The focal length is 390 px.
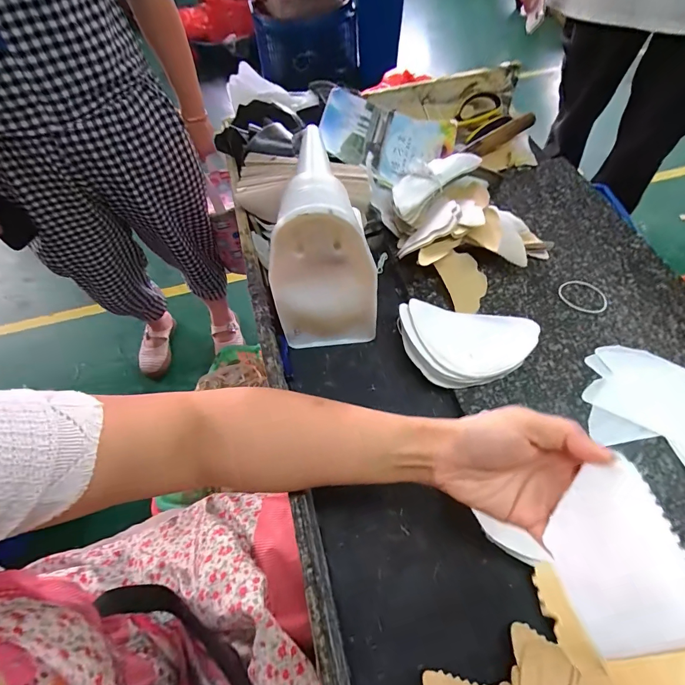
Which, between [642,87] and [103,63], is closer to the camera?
[103,63]

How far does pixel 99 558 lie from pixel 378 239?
0.526m

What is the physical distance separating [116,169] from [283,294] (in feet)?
1.674

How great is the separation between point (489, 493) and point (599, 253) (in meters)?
0.422

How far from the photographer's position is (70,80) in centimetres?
59.7

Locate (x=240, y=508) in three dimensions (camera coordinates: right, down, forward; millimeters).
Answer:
(-123, 199, 462)

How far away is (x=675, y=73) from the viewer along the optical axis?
2.834 feet

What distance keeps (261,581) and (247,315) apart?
52.56 inches

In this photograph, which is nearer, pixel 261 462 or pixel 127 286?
pixel 261 462

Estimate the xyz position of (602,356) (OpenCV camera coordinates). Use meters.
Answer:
(0.300, 0.016, 0.445)

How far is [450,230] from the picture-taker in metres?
0.495

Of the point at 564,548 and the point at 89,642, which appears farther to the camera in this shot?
the point at 89,642

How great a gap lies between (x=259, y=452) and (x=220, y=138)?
496 millimetres

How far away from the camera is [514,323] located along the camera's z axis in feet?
1.467

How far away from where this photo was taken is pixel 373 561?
0.375 metres

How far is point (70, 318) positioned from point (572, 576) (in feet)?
5.369

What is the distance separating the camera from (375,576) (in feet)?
1.206

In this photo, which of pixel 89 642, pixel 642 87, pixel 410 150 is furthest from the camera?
pixel 642 87

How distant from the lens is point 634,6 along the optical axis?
78.3cm

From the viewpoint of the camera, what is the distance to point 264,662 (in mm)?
324

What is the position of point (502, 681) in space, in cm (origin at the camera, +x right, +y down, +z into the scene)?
(13.1, 27.6, 31.4)

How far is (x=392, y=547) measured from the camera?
0.380m

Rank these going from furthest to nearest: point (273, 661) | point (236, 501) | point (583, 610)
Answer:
point (236, 501) → point (273, 661) → point (583, 610)
